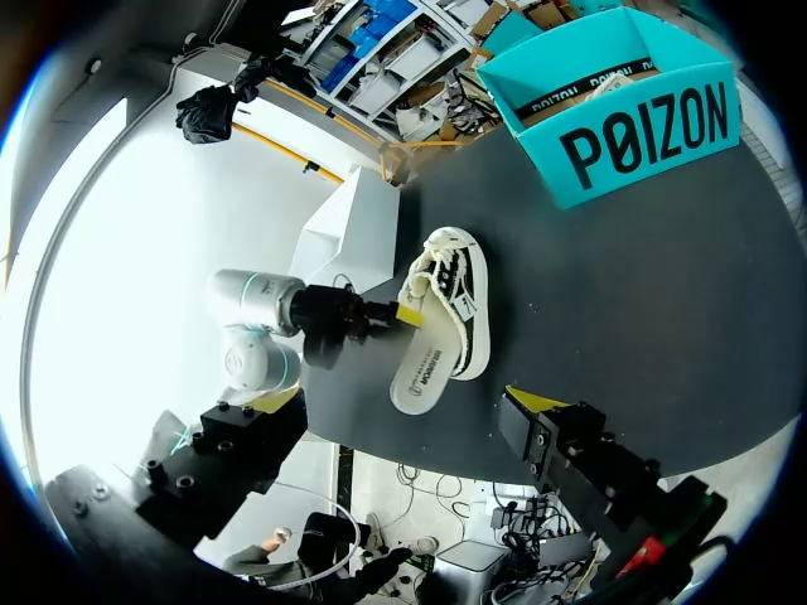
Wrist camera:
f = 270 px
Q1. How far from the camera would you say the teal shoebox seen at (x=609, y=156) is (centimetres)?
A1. 22.0 cm

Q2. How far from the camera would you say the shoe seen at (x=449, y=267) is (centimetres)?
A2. 37.2 cm

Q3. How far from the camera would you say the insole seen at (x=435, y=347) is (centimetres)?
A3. 33.1 cm

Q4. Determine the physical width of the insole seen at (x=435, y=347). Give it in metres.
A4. 0.063 m

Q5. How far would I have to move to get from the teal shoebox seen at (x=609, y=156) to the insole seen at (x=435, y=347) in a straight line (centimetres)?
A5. 34.0 cm

